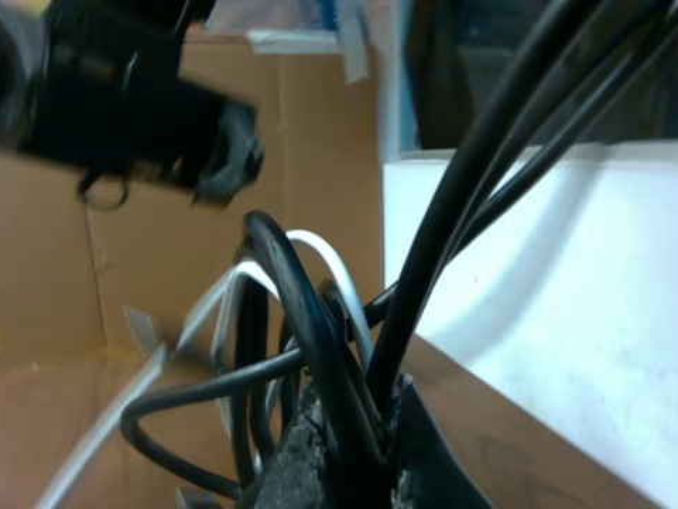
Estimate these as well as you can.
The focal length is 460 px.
Input: Estimate depth: the spot at pixel <20, 342>. I need it in cm. A rough figure will do.
Output: 87
Input: i need the depth for the spot at pixel <144, 77>
I need it in cm. A rough figure will do.
Output: 24
Input: The spot at pixel <37, 246> closer than 140 centimetres to the lens?
Output: Yes.
Input: camera to the spot at pixel <98, 390> longer than camera to the spot at pixel <427, 263>?
Output: Yes.
